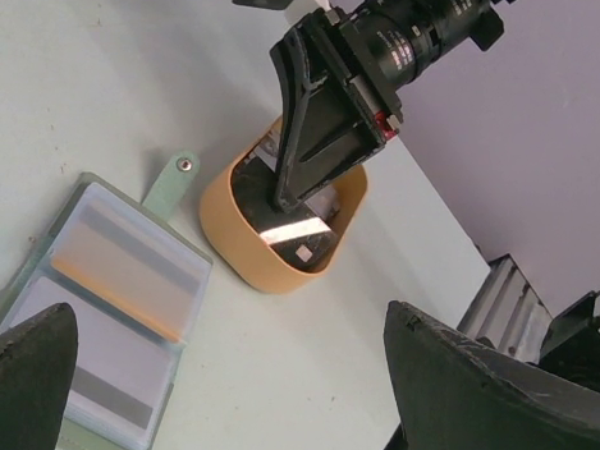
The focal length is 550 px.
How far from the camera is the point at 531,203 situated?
741 mm

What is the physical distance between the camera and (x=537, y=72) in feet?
2.256

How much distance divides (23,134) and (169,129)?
12.0cm

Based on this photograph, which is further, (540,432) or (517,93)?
(517,93)

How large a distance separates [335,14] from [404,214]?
1.008 feet

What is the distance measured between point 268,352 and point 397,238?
0.253 m

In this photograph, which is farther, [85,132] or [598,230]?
[598,230]

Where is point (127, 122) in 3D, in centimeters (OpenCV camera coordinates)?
(-12.5, -7.4, 38.9)

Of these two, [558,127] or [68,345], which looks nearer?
[68,345]

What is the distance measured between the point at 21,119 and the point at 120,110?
80 millimetres

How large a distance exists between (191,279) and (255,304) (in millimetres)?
66

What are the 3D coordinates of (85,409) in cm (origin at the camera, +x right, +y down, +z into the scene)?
(-10.4, 9.0, 25.3)

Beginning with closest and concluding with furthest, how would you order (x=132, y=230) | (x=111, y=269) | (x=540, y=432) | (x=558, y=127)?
(x=540, y=432) < (x=111, y=269) < (x=132, y=230) < (x=558, y=127)

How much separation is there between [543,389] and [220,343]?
28.0 cm

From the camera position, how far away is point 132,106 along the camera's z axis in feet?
1.317

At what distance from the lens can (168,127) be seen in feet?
1.369

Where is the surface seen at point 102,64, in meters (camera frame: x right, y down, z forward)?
(-0.148, -0.120, 0.402)

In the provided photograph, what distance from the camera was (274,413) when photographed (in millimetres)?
352

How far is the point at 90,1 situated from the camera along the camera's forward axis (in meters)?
0.427

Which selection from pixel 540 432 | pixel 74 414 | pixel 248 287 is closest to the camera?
pixel 540 432

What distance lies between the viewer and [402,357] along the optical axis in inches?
5.28

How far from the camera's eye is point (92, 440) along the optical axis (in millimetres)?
253

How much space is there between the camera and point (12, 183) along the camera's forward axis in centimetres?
29.8
